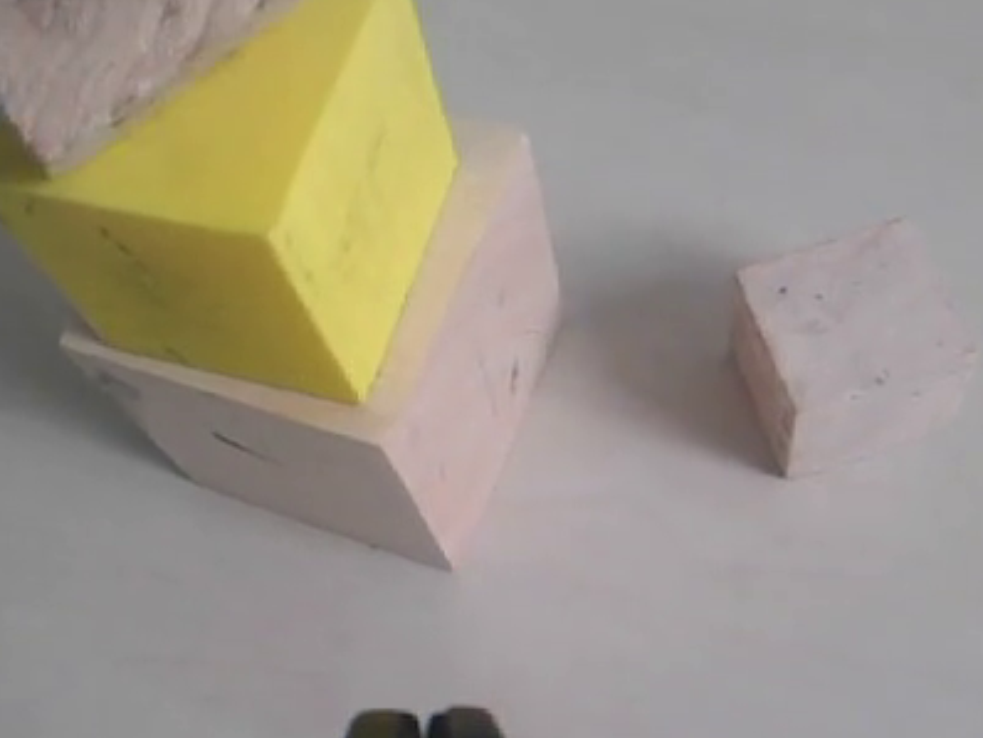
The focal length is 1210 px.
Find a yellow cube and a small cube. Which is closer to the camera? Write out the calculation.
Yellow cube: pixel (245, 238), depth ≈ 18.9 cm
Small cube: pixel (853, 349), depth ≈ 26.5 cm
Depths: 18.9 < 26.5
Closer to the camera: yellow cube
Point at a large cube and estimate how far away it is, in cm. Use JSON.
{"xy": [393, 472], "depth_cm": 25.1}
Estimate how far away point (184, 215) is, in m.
0.192
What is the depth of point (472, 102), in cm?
36.7
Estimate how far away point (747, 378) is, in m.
0.302
